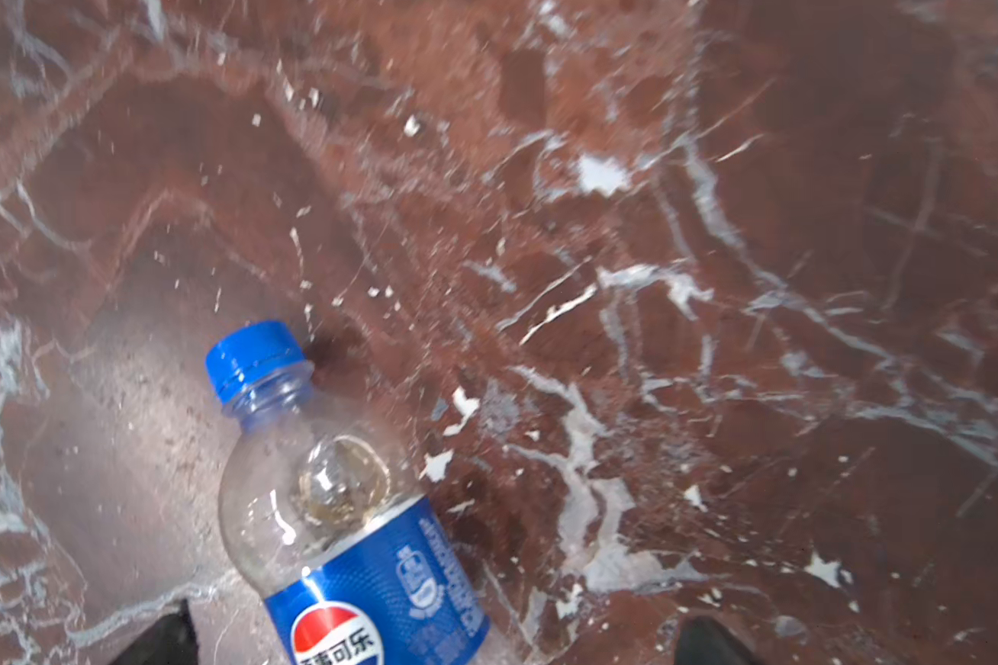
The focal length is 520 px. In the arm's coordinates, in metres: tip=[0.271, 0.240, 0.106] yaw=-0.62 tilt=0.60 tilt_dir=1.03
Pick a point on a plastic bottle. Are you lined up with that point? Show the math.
Plastic bottle: pixel (374, 597)
Where the gripper would land if it went straight down: (434, 560)
Offset right in the picture ≈ -0.015 m
Offset up in the picture ≈ -0.006 m
Picture right, in the arm's axes = (cos(yaw), sin(yaw)) = (cos(-0.62), sin(-0.62)) = (0.814, -0.581)
Picture up, in the arm's axes = (-sin(yaw), cos(yaw)) = (0.581, 0.814)
Move = offset right × picture right + offset up × picture up = -0.015 × (0.814, -0.581) + (-0.006) × (0.581, 0.814) = (-0.016, 0.004) m
Target = tip + move = (0.271, 0.240) + (-0.016, 0.004) = (0.255, 0.244) m
Length of the move = √((-0.016)² + 0.004²) = 0.016 m
Lined up (within 0.02 m)? 0.016 < 0.02, so yes
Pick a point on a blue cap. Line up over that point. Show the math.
Blue cap: pixel (254, 358)
Where the gripper would land if it went straight down: (434, 560)
Offset right in the picture ≈ -0.056 m
Offset up in the picture ≈ 0.056 m
Picture right, in the arm's axes = (cos(yaw), sin(yaw)) = (cos(-0.62), sin(-0.62)) = (0.814, -0.581)
Picture up, in the arm's axes = (-sin(yaw), cos(yaw)) = (0.581, 0.814)
Move = offset right × picture right + offset up × picture up = -0.056 × (0.814, -0.581) + 0.056 × (0.581, 0.814) = (-0.013, 0.078) m
Target = tip + move = (0.271, 0.240) + (-0.013, 0.078) = (0.258, 0.318) m
Length of the move = √((-0.013)² + 0.078²) = 0.079 m
Lined up already (within 0.02 m)? 0.079 ≥ 0.02, so no
